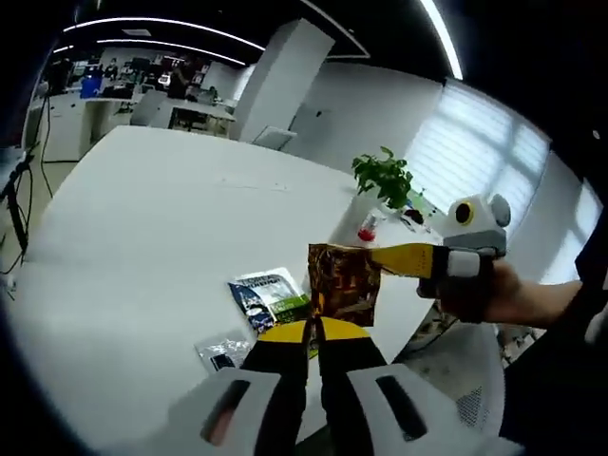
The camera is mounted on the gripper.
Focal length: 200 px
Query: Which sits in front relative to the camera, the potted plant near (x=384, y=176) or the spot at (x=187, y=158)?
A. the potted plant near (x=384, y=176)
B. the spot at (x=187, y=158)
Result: B. the spot at (x=187, y=158)
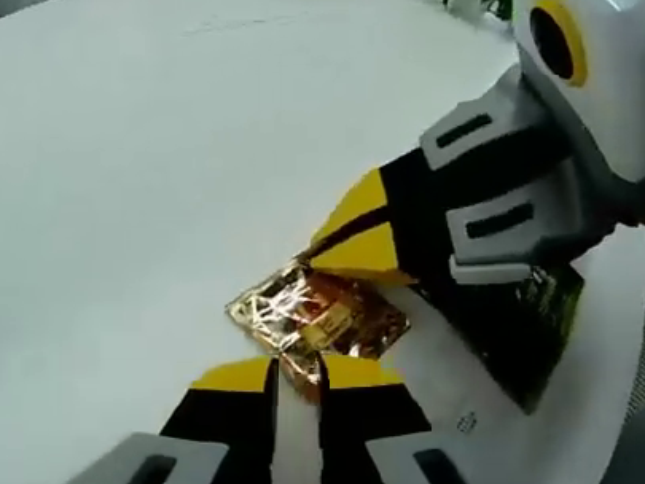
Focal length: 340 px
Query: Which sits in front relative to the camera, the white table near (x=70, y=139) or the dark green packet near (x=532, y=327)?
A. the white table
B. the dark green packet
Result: B. the dark green packet
